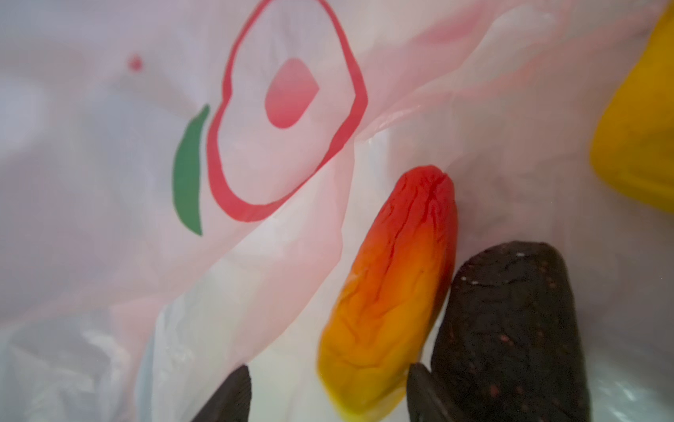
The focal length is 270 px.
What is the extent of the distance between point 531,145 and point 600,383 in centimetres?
10.4

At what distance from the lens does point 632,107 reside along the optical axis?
9.7 cm

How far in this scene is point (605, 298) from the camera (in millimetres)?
113

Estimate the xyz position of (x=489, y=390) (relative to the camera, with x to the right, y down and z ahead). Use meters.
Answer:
(0.052, 0.058, 0.090)

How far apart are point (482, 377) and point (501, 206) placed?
0.289ft

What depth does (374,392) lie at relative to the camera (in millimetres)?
95

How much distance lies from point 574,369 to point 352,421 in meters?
0.078

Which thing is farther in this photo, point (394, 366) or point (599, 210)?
point (599, 210)

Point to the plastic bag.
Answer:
(78,147)

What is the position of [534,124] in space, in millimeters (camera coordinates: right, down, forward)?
(104, -42, 147)

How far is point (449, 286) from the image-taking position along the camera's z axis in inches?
4.59

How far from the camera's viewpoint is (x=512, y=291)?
0.323ft

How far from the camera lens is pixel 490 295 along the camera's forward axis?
10.1 centimetres

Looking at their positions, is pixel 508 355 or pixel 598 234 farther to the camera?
pixel 598 234

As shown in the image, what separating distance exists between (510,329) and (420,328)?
1.19 inches

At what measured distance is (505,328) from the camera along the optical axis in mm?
94

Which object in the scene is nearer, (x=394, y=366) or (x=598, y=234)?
(x=394, y=366)

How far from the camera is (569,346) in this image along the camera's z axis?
3.57 inches
